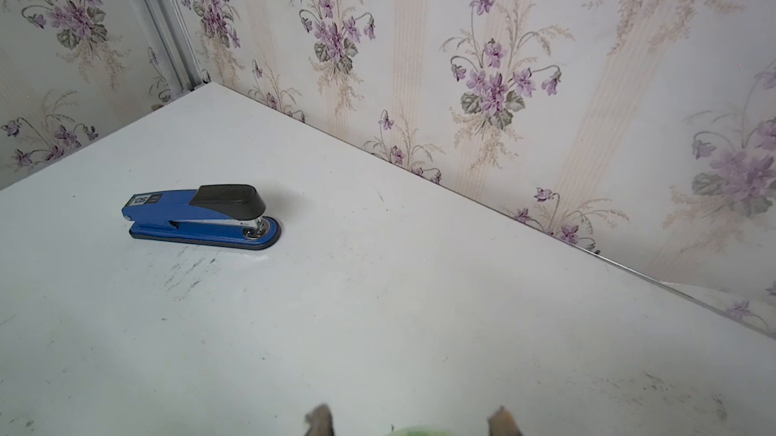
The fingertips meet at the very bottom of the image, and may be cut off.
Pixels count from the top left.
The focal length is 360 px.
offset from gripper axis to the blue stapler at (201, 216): left 21.0 centimetres, down 6.4 centimetres
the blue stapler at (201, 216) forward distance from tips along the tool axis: 26.2 centimetres
